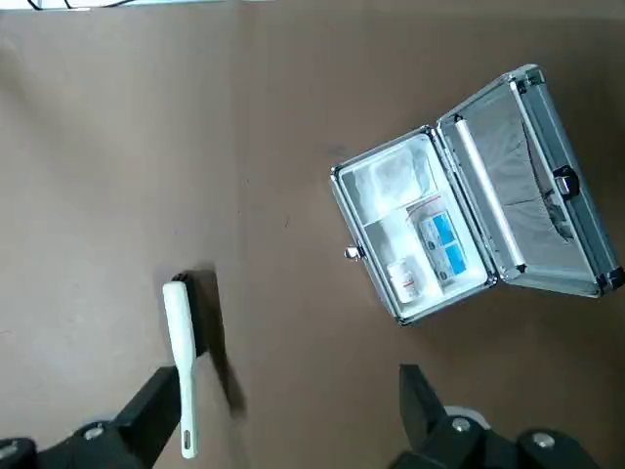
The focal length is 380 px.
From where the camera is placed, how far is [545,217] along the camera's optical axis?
1.435 ft

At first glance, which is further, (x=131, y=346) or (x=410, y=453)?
(x=131, y=346)

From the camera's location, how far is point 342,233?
2.152 ft

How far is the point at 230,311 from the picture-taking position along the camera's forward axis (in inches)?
26.07

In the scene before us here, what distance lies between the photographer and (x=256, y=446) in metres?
0.67

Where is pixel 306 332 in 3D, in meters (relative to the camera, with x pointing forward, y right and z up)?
(0.664, -0.013, -0.169)

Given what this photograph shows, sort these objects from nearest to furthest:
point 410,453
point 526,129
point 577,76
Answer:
point 410,453, point 526,129, point 577,76

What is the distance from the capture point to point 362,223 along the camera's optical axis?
54.9 centimetres

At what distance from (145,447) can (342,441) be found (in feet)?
2.12

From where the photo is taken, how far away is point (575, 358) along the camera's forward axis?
2.185ft

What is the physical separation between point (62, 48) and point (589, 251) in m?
0.83

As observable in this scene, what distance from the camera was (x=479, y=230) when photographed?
1.768 ft

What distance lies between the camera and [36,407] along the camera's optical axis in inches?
26.38

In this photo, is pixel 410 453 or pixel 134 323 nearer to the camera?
pixel 410 453

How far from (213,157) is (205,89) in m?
0.12

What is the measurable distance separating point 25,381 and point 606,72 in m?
1.15

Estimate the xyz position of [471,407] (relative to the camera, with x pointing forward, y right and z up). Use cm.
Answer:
(67.1, 28.1, -30.7)

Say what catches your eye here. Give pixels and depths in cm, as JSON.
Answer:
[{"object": "small bottle", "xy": [402, 279], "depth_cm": 55.2}, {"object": "blue-marked packet", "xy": [442, 244], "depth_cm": 56.3}]
